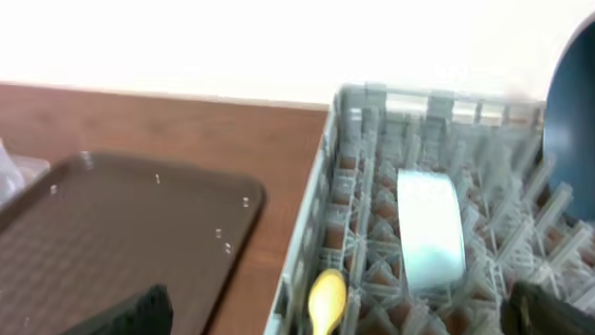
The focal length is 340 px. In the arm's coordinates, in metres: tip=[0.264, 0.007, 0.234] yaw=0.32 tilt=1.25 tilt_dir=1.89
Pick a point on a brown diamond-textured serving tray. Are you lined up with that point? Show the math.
Brown diamond-textured serving tray: at (124, 224)
Where the gripper would land if lowered straight down: below the picture
Gap right in the picture: about -0.252 m
Gap up in the picture: about 0.224 m
Picture right, in the arm's axes = (cos(yaw), sin(yaw)) = (cos(0.32), sin(0.32)) = (0.949, 0.315)
Picture up, in the arm's axes = (-sin(yaw), cos(yaw)) = (-0.315, 0.949)
Move = gap right * picture right + gap up * picture up = -0.252 * (0.949, 0.315) + 0.224 * (-0.315, 0.949) = (-0.310, 0.133) m
Target = tip + move = (0.264, 0.007) + (-0.310, 0.133) = (-0.046, 0.140) m
Length of the move = sqrt((-0.310)^2 + 0.133^2) = 0.337 m
Lined up (within 0.02 m)? 0.337 >= 0.02, so no
